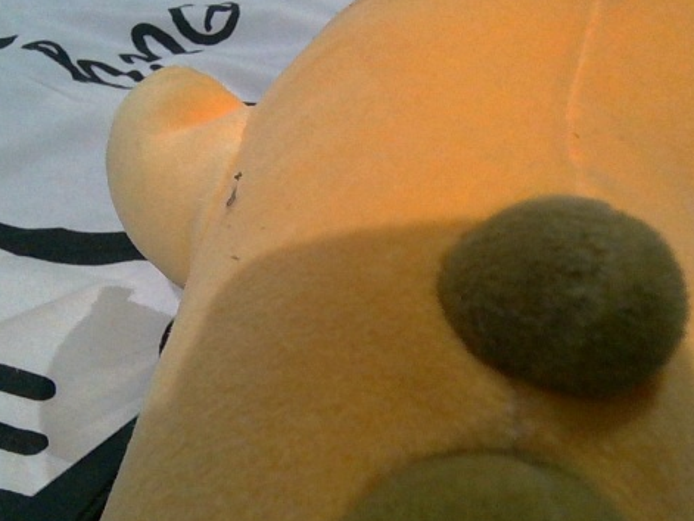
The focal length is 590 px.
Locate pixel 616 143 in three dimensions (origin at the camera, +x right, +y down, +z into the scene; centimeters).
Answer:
(3.4, -1.5, 7.3)

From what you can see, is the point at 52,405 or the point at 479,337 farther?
the point at 52,405

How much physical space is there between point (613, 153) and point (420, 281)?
1.23 inches

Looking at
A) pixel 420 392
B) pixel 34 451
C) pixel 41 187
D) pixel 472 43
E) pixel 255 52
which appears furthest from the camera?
pixel 255 52

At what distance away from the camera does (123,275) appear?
185mm

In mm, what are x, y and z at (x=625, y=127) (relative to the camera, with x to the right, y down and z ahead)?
(37, -18, 76)

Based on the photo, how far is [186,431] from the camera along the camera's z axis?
0.064 meters

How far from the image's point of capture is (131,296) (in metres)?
0.180

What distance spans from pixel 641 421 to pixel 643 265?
16 millimetres

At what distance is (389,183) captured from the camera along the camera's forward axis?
0.227 ft

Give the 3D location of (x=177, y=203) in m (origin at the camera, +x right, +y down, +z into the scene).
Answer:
(-0.037, -0.012, 0.131)

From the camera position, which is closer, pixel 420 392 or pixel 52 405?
pixel 420 392

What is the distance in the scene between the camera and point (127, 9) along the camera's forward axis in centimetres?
33.3

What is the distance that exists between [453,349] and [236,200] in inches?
1.61

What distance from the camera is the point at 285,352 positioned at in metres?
0.063

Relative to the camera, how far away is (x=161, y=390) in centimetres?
7.2

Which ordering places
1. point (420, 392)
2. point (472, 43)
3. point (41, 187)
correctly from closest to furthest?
point (420, 392)
point (472, 43)
point (41, 187)

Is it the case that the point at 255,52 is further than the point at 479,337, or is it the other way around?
the point at 255,52

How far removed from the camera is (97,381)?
6.22 inches

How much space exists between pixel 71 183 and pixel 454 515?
200 millimetres

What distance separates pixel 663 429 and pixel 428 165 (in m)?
0.038

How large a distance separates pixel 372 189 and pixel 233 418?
0.099ft

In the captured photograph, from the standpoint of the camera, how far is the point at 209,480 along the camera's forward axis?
0.198 feet
